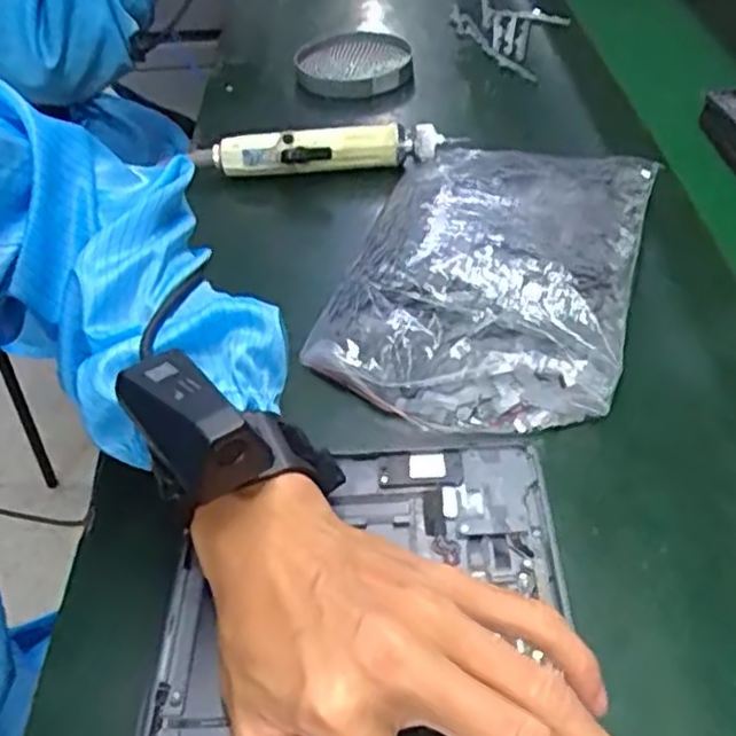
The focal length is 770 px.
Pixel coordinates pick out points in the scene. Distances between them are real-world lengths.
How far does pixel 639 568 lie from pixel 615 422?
0.10m

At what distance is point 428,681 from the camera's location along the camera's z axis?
0.24 metres

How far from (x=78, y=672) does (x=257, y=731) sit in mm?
199

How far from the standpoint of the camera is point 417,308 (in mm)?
461

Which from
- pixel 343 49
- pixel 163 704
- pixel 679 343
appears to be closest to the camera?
pixel 163 704

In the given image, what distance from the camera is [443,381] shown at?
0.45 metres

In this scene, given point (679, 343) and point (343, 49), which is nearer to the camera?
point (679, 343)

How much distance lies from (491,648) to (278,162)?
17.58 inches

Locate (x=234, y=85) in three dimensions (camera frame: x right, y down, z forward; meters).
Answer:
(-0.133, -0.281, 0.769)

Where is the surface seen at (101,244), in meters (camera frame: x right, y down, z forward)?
(-0.126, -0.058, 0.364)

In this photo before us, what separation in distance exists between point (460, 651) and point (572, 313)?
258 mm

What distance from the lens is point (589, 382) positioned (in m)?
0.42

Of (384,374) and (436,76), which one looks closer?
(384,374)

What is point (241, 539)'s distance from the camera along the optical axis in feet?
1.00

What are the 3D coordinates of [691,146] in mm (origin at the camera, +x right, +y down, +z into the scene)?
(278, -190, 663)

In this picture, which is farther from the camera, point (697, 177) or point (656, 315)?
point (697, 177)

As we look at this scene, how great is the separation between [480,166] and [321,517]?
36.6cm

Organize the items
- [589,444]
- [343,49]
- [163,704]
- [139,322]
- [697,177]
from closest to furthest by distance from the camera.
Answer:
[163,704] < [139,322] < [589,444] < [697,177] < [343,49]

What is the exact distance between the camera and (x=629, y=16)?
2.719 ft

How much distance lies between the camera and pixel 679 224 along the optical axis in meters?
0.57

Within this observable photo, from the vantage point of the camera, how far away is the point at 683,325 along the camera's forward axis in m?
0.49

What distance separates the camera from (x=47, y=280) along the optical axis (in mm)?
362

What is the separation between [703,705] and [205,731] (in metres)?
0.20
